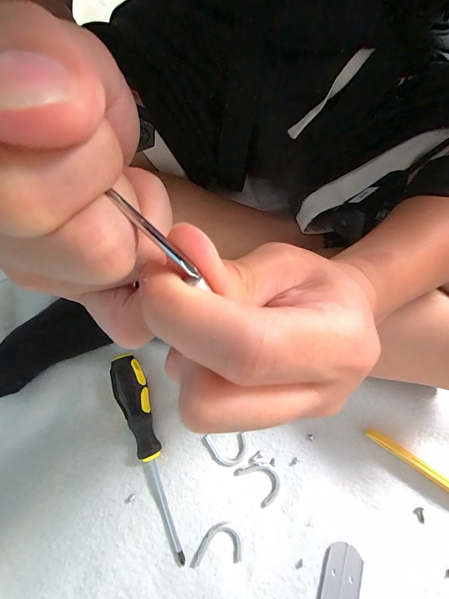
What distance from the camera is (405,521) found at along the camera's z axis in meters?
0.274

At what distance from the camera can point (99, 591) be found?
0.806ft

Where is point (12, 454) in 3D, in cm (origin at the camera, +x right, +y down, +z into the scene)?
(-21.7, 15.8, 27.3)

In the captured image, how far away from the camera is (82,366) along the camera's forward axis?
0.305 m

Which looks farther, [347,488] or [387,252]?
[347,488]

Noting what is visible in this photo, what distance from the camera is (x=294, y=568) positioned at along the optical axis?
260 mm

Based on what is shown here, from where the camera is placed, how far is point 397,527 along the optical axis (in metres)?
0.271

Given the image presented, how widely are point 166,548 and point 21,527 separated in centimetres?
13.6

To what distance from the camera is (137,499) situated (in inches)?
10.59

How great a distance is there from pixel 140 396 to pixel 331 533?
235mm

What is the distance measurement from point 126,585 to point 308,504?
7.35 inches

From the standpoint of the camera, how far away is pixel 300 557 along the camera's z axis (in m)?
0.263

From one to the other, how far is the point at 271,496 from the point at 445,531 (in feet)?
0.582

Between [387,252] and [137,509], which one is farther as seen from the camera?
[137,509]

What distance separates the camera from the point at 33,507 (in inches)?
10.03

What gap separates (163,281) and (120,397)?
25.5cm

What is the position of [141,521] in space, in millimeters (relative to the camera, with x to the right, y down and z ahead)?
(-81, 218, 263)

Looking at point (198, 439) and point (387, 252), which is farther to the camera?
point (198, 439)

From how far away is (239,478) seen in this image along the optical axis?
0.281 meters

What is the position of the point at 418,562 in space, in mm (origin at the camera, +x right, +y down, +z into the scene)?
(191, 259, 264)

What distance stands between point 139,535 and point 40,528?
0.306 ft
